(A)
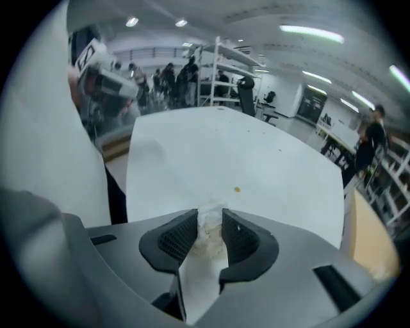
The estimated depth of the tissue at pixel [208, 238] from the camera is 3.7 in.
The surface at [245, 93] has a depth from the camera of 41.6 in.
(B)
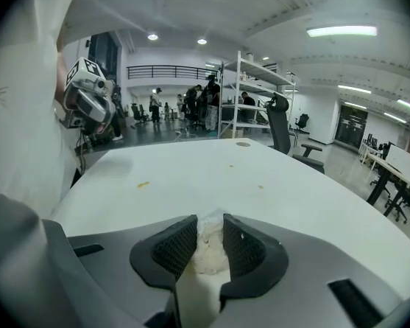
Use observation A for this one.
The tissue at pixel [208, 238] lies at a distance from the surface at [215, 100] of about 97.2 in.
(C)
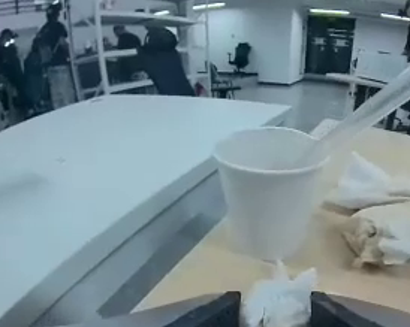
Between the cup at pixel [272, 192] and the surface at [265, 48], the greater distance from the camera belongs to the surface at [265, 48].
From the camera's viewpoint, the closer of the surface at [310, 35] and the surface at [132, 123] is the surface at [132, 123].
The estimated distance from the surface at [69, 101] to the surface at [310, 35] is 237.8 in.
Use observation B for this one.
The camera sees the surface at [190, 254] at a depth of 3.7 in.
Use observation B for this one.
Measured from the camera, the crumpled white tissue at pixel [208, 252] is 3.8 in away.
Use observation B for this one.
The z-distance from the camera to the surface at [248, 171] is 9.2 in.
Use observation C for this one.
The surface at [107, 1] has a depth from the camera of 85.2 in.
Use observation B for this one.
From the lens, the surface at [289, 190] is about 6.9 in away.
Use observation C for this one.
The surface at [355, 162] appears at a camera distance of 6.7 in.
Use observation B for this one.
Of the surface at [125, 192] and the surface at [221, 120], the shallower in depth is the surface at [125, 192].
